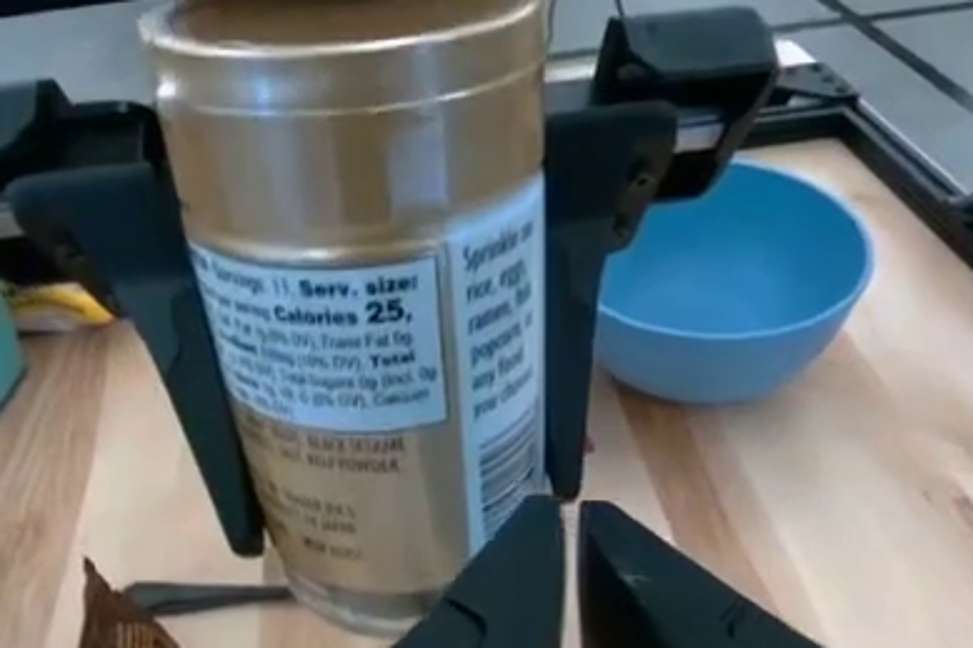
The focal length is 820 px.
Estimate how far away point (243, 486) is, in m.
0.156
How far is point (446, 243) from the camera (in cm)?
11.7
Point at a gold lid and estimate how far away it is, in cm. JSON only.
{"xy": [358, 41], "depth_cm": 10.0}
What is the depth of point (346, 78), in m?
0.100
